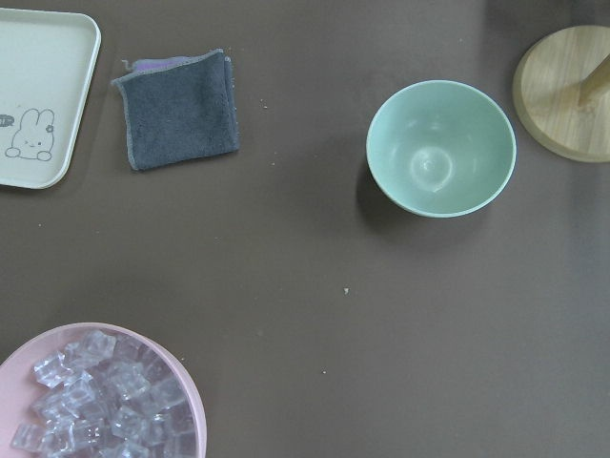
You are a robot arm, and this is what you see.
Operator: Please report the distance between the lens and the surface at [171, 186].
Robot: 48.7cm
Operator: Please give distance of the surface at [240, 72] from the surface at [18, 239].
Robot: 31.4cm
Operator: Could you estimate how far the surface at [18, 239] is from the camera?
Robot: 49.4cm
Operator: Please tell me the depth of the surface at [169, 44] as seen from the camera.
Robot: 52.4cm
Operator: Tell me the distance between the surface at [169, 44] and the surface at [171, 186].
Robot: 17.7cm
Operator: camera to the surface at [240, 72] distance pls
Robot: 50.6cm
